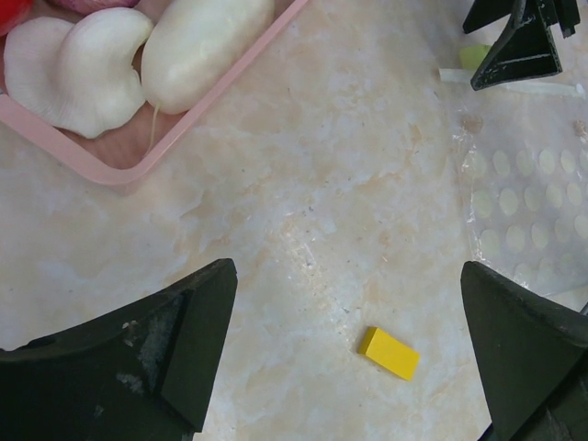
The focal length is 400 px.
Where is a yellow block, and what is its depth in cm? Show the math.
Location: (383, 349)
Endpoints: (382, 366), (396, 341)
Apparent size = √((396 - 382)² + (366 - 341)²) = 29 px
Actual size ≈ 2.4 cm
Depth = focal length · actual size / apparent size = 400 · 2.4 / 29 = 33.1 cm
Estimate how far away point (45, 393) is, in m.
0.058
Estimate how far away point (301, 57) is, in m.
0.344
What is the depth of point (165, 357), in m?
0.095
